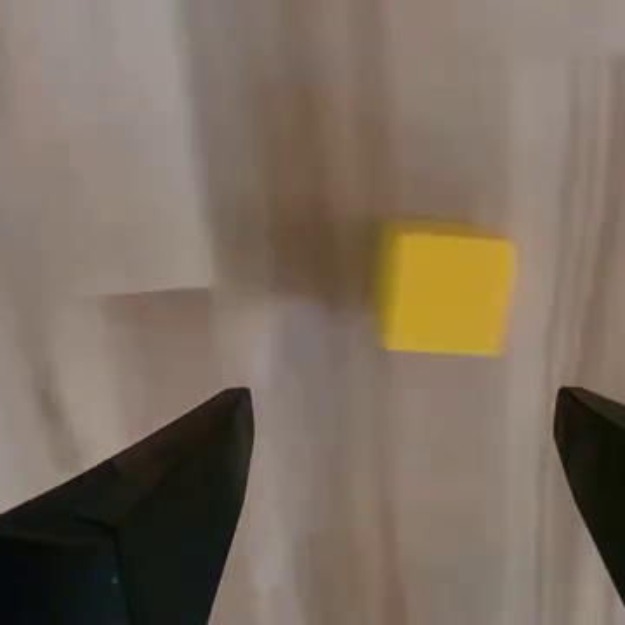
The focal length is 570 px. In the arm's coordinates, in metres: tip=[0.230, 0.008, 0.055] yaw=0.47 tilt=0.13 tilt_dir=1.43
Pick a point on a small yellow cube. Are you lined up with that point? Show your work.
Small yellow cube: at (447, 290)
Going straight down, the gripper lands at: (390, 356)
Gap right in the image ≈ 0.014 m
Gap up in the image ≈ 0.016 m
Image right, in the arm's axes = (cos(yaw), sin(yaw)) = (cos(0.47), sin(0.47)) = (0.892, 0.453)
Image up, in the arm's axes = (-sin(yaw), cos(yaw)) = (-0.453, 0.892)
Move = gap right × image right + gap up × image up = 0.014 × (0.892, 0.453) + 0.016 × (-0.453, 0.892) = (0.005, 0.021) m
New position = tip + move = (0.230, 0.008) + (0.005, 0.021) = (0.235, 0.029) m
Length of the move = √(0.005² + 0.021²) = 0.022 m
Lined up (within 0.02 m)? 0.022 ≥ 0.02, so no
